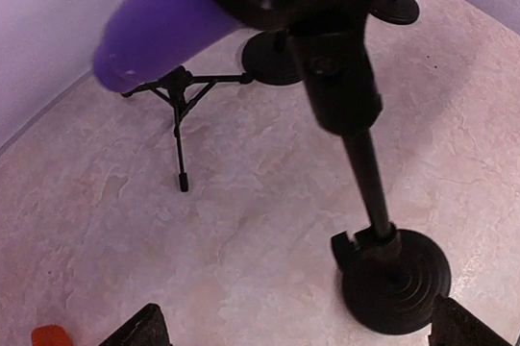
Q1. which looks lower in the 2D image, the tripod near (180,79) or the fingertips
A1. the fingertips

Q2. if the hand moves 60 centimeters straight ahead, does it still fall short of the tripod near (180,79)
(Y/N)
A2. N

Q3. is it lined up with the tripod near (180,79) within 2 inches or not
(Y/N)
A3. N

